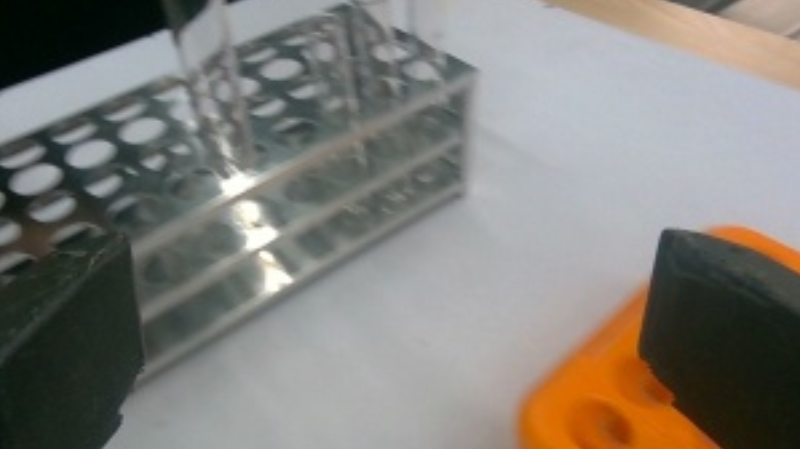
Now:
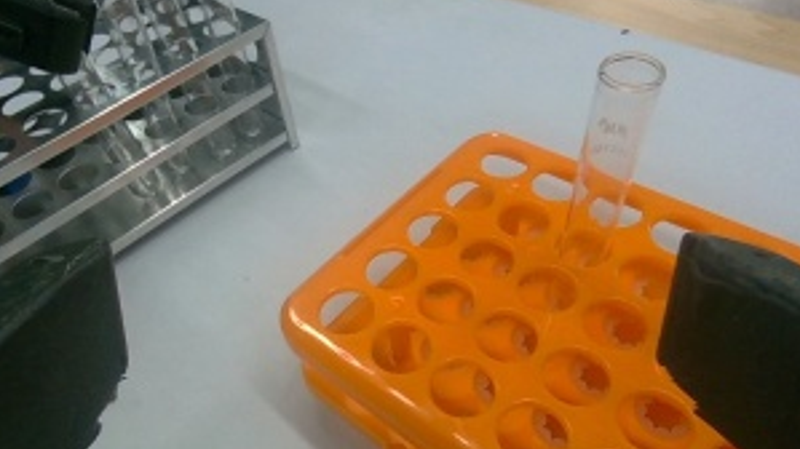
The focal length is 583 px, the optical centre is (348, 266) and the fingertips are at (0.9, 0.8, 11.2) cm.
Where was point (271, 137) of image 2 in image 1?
[445, 186]
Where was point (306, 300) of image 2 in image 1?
[551, 406]
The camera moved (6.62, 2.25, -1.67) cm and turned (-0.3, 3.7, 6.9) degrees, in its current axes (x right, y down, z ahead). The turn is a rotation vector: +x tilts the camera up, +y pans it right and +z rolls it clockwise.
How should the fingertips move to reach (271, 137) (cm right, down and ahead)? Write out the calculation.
In image 1: (445, 186)
Lens distortion: small
Without the rotation = (445, 186) rotated by (0.3, -3.7, -6.9) degrees = (396, 175)
Disparity in x = 396 − 271 = 125 px
Pixels from centre = 396 − 348 = 48 px
Depth = (focal length × move right − pixels from centre × move ahead) ÷ disparity = (583 × 6.62 − 48 × (-1.67)) ÷ 125 = (3859.46 − (-80.16)) ÷ 125 = 3939.62 ÷ 125 = 31.5 cm
Right of the camera = (x − centre x) × depth ÷ focal length = (271 − 348) × 31.5 ÷ 583 = -4.2 cm
Down from the camera = (y − centre y) × depth ÷ focal length = (137 − 266) × 31.5 ÷ 583 = -7.0 cm
Offset = (right, down, depth) − fingertips = (-4.2, -7.0, 31.5) − (0.9, 0.8, 11.2) = (-5.1, -7.8, 20.3) cm
Between the fingers? no
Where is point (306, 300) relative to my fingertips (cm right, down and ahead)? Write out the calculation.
In image 1: (551, 406)
Lens distortion: small
Without the rotation = (551, 406) rotated by (0.3, -3.7, -6.9) degrees = (524, 377)
Disparity in x = 524 − 306 = 218 px
Pixels from centre = 524 − 348 = 176 px
Depth = (focal length × move right − pixels from centre × move ahead) ÷ disparity = (583 × 6.62 − 176 × (-1.67)) ÷ 218 = (3859.46 − (-293.92)) ÷ 218 = 4153.38 ÷ 218 = 19.1 cm
Right of the camera = (x − centre x) × depth ÷ focal length = (306 − 348) × 19.1 ÷ 583 = -1.4 cm
Down from the camera = (y − centre y) × depth ÷ focal length = (300 − 266) × 19.1 ÷ 583 = 1.1 cm
Offset = (right, down, depth) − fingertips = (-1.4, 1.1, 19.1) − (0.9, 0.8, 11.2) = (-2.3, 0.3, 7.9) cm
Between the fingers? no
